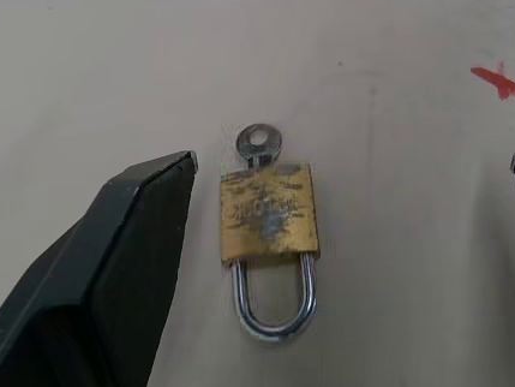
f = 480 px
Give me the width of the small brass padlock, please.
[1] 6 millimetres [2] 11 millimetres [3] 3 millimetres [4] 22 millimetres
[4] 22 millimetres
